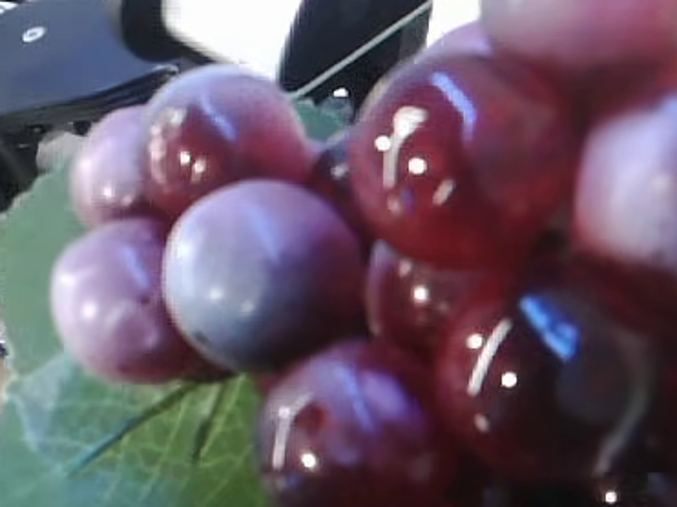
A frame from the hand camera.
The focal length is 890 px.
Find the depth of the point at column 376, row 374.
8.7 cm

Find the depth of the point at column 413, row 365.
8.8 cm

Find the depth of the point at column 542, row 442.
7.9 cm

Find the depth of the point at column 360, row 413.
8.4 cm

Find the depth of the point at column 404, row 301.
9.0 cm

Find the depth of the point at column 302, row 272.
9.1 cm

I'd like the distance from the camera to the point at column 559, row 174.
8.5 cm

